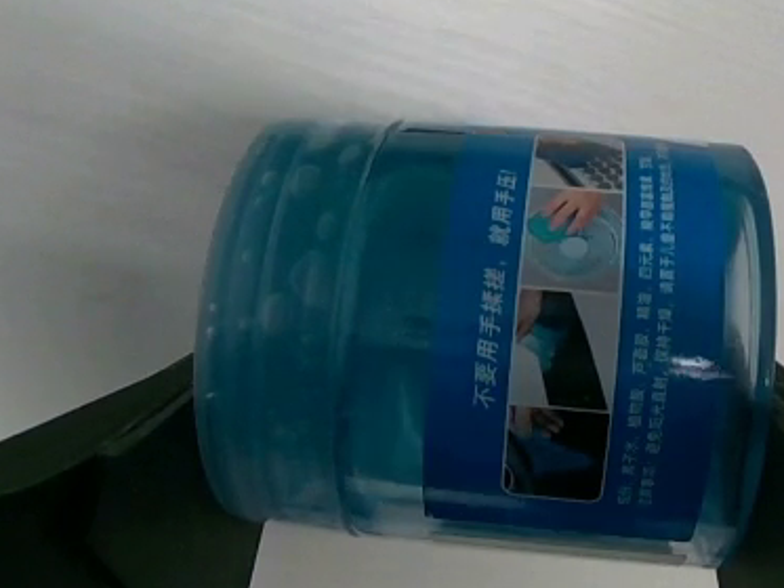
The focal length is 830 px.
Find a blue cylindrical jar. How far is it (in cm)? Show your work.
Location: (480, 334)
Edges: (200, 306), (771, 360)
Size in pixels = sqrt((771 - 200)^2 + (360 - 306)^2) = 574 px
Real size: about 7.0 cm
Distance from the camera = focal length * real size / size in pixels = 830 * 7.0 / 574 = 10.1 cm
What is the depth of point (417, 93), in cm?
19.7
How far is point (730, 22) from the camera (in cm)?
20.9
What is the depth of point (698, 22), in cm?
20.7
